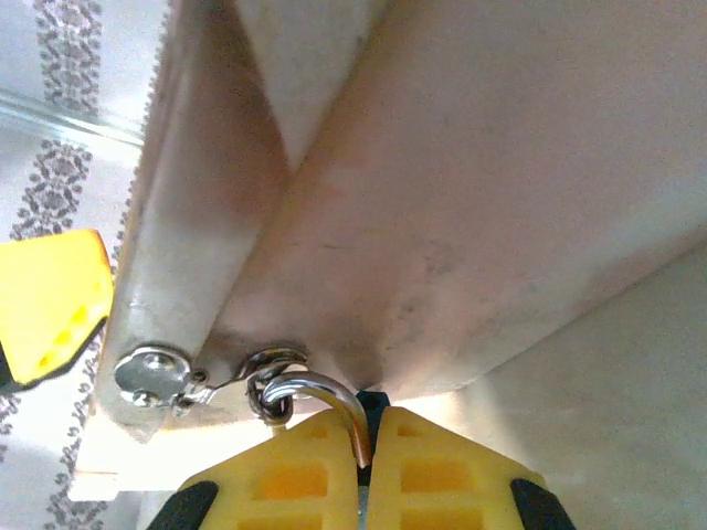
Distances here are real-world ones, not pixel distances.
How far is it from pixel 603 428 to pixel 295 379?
6.0 cm

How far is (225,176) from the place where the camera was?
0.153 feet

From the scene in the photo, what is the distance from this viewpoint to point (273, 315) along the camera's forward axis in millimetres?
73

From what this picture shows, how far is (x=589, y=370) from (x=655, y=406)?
1.3cm

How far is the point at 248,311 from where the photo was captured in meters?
0.071

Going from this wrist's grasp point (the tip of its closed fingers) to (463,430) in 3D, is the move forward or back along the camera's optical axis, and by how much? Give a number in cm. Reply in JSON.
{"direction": "forward", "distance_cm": 2.0}

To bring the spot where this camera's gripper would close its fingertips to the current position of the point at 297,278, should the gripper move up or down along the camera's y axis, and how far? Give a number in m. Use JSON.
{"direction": "up", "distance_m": 0.034}

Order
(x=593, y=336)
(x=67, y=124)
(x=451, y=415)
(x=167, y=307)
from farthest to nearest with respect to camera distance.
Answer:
(x=67, y=124) → (x=451, y=415) → (x=593, y=336) → (x=167, y=307)

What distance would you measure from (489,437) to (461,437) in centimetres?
3.3

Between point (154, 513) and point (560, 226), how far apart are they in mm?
552

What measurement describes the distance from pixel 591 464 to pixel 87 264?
0.173 m

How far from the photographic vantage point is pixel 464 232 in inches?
2.50

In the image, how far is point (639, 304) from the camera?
82 mm

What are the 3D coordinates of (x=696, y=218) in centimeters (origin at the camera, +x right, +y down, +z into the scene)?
(5.4, -0.8, 6.8)

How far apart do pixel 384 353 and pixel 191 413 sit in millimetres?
45

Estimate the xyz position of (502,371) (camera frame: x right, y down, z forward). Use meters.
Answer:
(0.037, 0.025, 0.107)

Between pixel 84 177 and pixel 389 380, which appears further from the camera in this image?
pixel 84 177

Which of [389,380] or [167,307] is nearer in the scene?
[167,307]

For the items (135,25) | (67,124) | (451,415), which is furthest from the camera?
(67,124)

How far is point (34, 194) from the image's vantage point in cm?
65.3

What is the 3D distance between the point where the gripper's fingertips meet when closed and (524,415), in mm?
39

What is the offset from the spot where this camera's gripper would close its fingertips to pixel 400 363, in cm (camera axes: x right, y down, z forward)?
(1.0, -1.4, 0.5)

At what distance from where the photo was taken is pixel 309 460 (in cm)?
7.1

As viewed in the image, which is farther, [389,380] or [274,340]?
[389,380]

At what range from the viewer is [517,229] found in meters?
0.065

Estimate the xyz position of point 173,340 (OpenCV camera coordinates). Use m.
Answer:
(-0.029, 0.011, 0.069)

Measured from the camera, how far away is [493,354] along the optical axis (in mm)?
102
